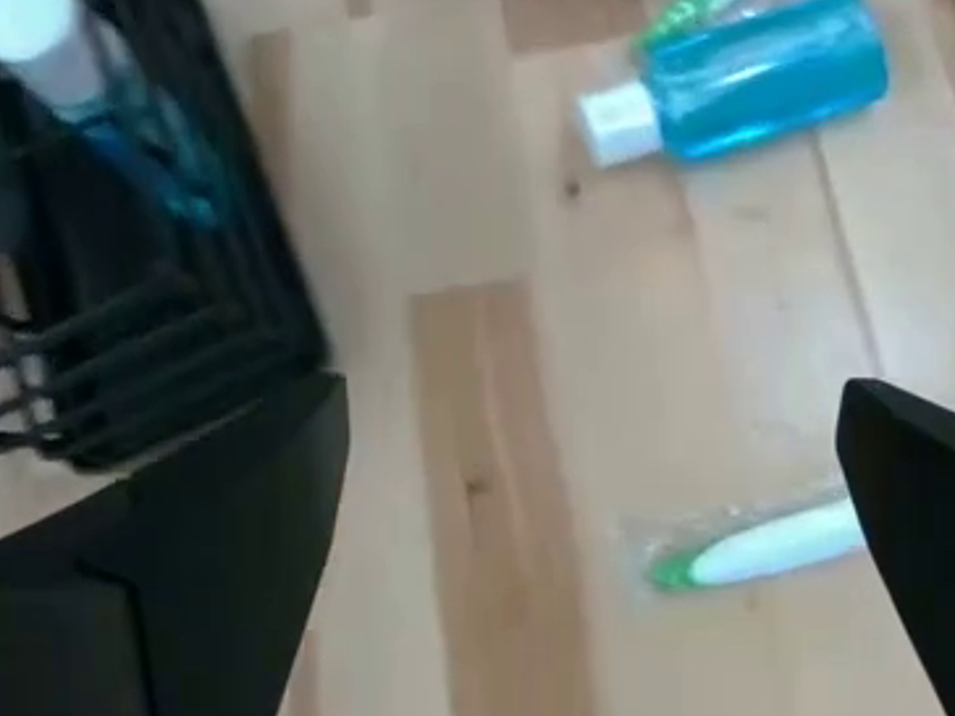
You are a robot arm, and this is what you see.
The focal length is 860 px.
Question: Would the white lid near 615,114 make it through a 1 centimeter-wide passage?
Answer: No.

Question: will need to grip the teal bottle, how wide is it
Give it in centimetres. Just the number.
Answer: 3.6

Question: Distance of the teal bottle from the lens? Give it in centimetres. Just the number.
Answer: 24.8

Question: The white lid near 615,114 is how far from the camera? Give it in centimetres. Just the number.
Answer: 24.7

